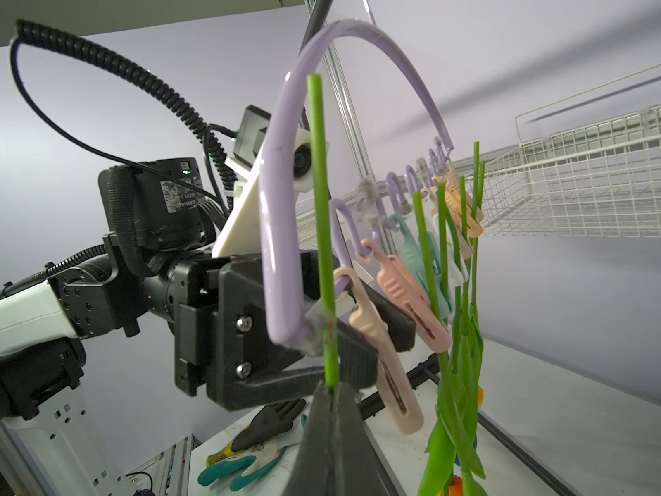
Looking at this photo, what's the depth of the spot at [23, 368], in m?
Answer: About 0.336 m
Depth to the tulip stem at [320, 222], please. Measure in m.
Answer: About 0.087 m
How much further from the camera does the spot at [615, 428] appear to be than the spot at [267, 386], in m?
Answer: About 0.281 m
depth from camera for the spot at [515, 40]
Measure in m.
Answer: About 0.412 m
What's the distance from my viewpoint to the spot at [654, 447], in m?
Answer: About 0.373 m
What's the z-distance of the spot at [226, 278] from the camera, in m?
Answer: About 0.126 m
